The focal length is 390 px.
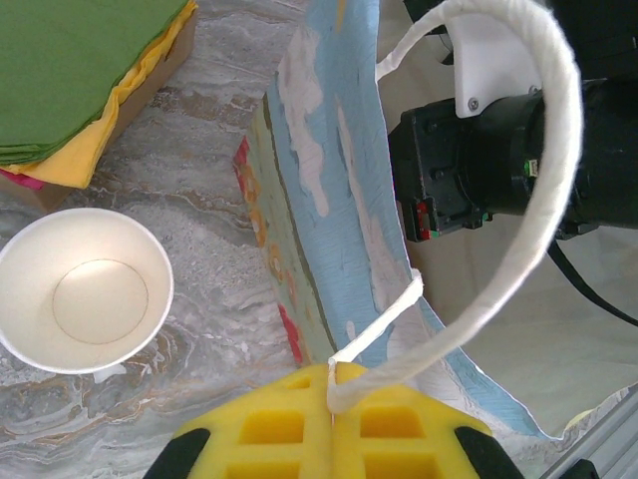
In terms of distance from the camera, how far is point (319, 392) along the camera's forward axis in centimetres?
7.6

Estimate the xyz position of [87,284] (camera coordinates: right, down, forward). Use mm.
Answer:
(-173, 33, 284)

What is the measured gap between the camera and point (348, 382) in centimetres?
7.4

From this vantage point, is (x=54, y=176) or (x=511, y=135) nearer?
(x=511, y=135)

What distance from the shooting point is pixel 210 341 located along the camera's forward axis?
328 millimetres

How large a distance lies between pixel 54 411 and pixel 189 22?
0.321 m

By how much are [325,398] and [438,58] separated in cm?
18.4

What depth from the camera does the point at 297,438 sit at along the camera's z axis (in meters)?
0.071

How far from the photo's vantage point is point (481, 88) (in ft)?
0.595

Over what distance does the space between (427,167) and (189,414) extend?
26.4 centimetres

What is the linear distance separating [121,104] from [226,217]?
124 mm

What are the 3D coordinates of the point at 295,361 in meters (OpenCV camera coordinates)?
(-0.026, 0.110, 0.352)

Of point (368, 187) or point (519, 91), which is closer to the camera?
point (368, 187)

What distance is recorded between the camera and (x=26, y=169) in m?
0.245

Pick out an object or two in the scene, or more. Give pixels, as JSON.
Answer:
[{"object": "rope handle", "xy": [543, 190]}]

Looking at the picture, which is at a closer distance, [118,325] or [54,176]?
[54,176]

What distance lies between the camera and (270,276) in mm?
354

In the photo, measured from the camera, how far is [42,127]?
0.256 meters
